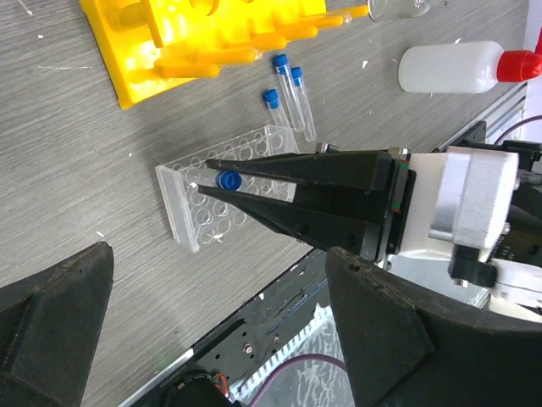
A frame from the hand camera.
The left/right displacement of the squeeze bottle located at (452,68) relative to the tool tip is 27.9 cm right.
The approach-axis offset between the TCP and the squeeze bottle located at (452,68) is 32.6 cm.
